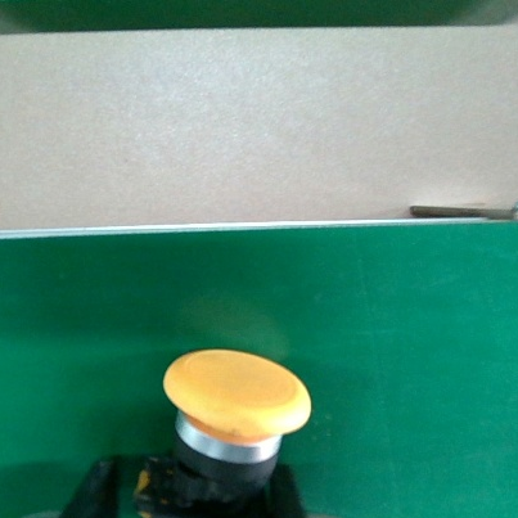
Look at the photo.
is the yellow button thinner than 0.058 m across Yes
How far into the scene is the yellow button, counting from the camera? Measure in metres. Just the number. 0.12
